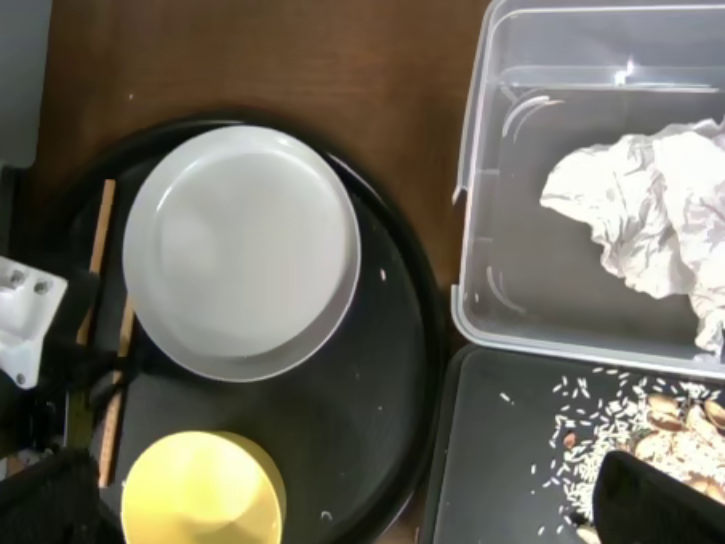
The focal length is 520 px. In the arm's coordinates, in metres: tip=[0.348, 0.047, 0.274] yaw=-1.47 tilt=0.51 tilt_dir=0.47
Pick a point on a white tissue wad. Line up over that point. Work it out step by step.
White tissue wad: at (716, 202)
Where the gripper would land: (424, 354)
Gap right in the picture ≈ 0.170 m
Gap up in the picture ≈ 0.094 m
Picture right, in the arm's axes = (cos(yaw), sin(yaw)) = (cos(-1.47), sin(-1.47)) = (0.101, -0.995)
Picture up, in the arm's axes = (-sin(yaw), cos(yaw)) = (0.995, 0.101)
Move = gap right * picture right + gap up * picture up = 0.170 * (0.101, -0.995) + 0.094 * (0.995, 0.101) = (0.111, -0.160) m
Goal = tip + move = (0.348, 0.047) + (0.111, -0.160) = (0.459, -0.113) m
Length of the move = sqrt(0.111^2 + (-0.160)^2) = 0.195 m
Lined up before moving (within 0.02 m)? 0.195 >= 0.02, so no
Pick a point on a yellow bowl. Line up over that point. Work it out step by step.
Yellow bowl: at (204, 514)
Where the gripper would land: (424, 354)
Gap right in the picture ≈ -0.165 m
Gap up in the picture ≈ -0.125 m
Picture right, in the arm's axes = (cos(yaw), sin(yaw)) = (cos(-1.47), sin(-1.47)) = (0.101, -0.995)
Picture up, in the arm's axes = (-sin(yaw), cos(yaw)) = (0.995, 0.101)
Move = gap right * picture right + gap up * picture up = -0.165 * (0.101, -0.995) + (-0.125) * (0.995, 0.101) = (-0.141, 0.152) m
Goal = tip + move = (0.348, 0.047) + (-0.141, 0.152) = (0.207, 0.199) m
Length of the move = sqrt((-0.141)^2 + 0.152^2) = 0.207 m
Lined up before moving (within 0.02 m)? 0.207 >= 0.02, so no
